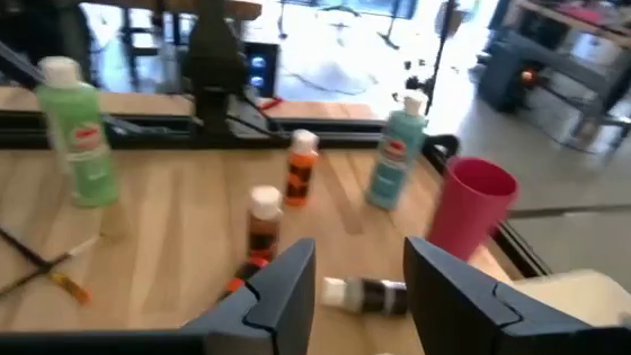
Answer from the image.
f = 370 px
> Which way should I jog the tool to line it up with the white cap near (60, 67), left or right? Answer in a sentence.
It's left for the white cap near (60, 67).
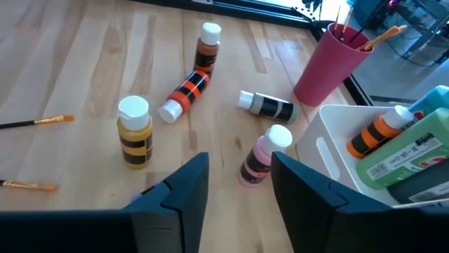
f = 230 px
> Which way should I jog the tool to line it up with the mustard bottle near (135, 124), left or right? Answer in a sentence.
It's left for the mustard bottle near (135, 124).
